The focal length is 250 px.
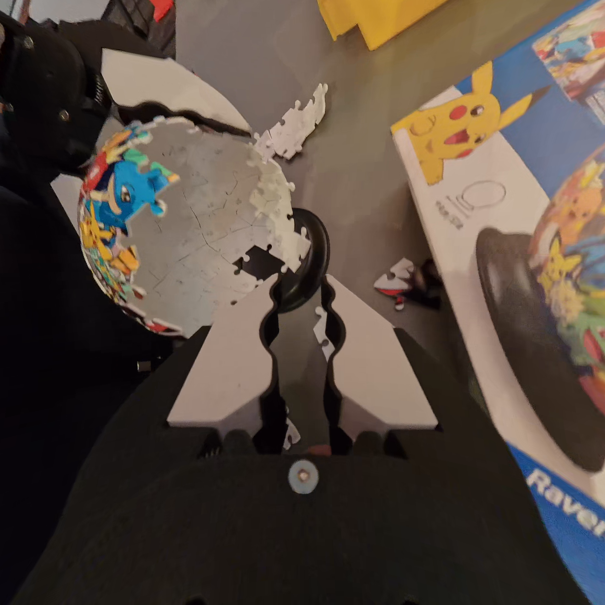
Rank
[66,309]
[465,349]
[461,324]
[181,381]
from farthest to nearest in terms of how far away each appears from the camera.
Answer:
[66,309] > [465,349] > [461,324] > [181,381]

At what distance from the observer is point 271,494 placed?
0.154ft

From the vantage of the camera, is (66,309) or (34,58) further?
(66,309)

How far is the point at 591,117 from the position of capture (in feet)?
0.280

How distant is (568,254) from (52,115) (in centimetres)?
27.0

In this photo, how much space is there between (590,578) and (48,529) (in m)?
0.282

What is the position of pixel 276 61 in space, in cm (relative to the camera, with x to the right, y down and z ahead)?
(-2.7, -25.0, 26.4)

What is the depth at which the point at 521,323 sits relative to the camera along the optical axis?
0.088 meters

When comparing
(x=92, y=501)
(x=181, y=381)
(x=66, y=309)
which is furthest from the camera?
(x=66, y=309)

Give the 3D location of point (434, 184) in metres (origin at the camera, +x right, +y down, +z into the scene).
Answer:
(0.058, -0.052, 0.111)

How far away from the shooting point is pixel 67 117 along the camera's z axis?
0.155 meters

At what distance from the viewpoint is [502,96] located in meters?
0.101

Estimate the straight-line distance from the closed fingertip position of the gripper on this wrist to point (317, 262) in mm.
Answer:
40

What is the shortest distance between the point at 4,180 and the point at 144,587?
36.5 centimetres

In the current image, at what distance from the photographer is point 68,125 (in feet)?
0.513

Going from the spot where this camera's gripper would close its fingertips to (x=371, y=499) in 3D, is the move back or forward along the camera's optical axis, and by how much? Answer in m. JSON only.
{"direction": "back", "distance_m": 0.106}

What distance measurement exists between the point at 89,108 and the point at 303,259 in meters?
0.160

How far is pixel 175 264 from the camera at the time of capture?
11.5 cm

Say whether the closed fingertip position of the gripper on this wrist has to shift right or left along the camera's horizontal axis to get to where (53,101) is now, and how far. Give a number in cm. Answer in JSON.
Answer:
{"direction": "left", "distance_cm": 15.1}

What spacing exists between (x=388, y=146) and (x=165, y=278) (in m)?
0.170

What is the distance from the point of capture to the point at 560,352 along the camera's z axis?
82 mm

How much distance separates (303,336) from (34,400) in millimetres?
198

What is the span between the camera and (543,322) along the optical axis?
8.5 cm

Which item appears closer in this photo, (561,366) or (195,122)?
(561,366)

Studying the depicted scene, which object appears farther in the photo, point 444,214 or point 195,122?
point 195,122

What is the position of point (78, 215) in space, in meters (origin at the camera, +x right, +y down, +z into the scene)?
(-0.094, -0.037, 0.106)

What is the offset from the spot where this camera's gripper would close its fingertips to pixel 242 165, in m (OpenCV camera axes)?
(-0.037, -0.068, 0.001)
